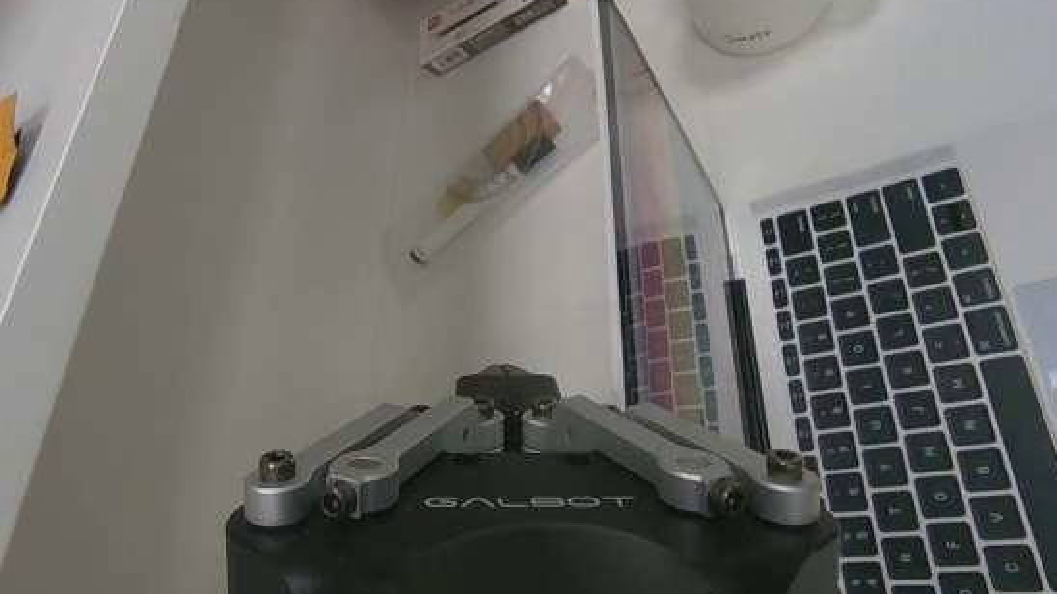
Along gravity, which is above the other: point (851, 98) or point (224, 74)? It's point (224, 74).
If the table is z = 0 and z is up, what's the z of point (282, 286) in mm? It's 98 mm up.
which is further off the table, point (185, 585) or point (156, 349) Point (156, 349) is higher.
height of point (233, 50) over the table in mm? Its height is 182 mm.
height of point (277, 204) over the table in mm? Its height is 116 mm.
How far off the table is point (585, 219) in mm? Its height is 0 mm.
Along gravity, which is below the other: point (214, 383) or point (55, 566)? It's point (214, 383).
